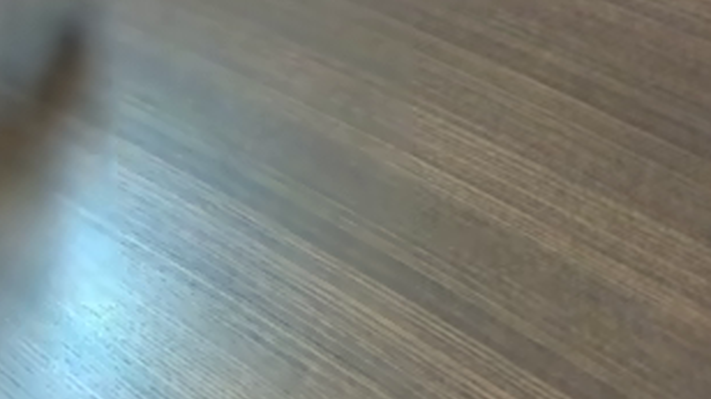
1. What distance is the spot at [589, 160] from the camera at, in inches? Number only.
14.4
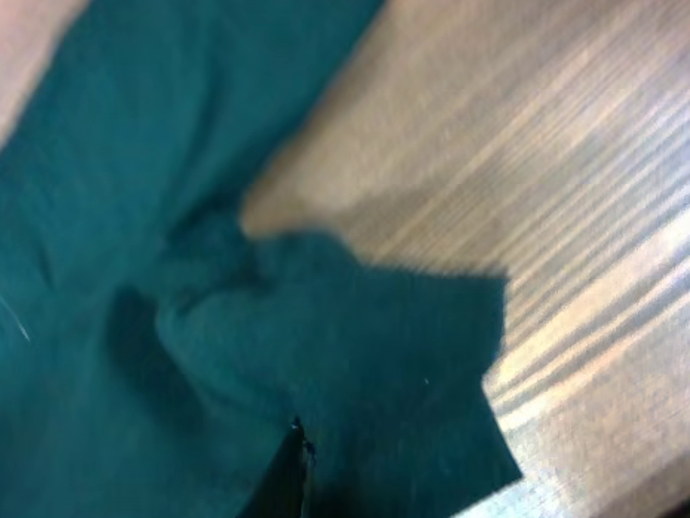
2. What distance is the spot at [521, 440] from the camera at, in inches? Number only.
11.8
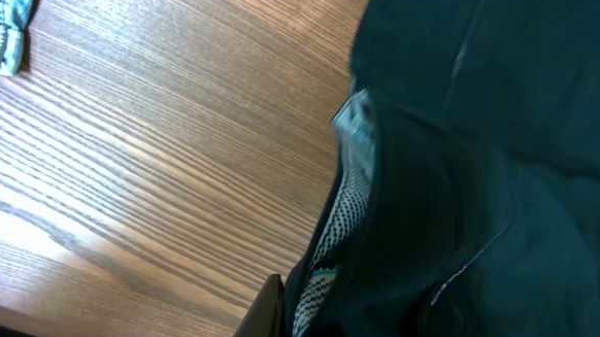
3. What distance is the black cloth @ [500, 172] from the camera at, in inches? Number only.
11.9
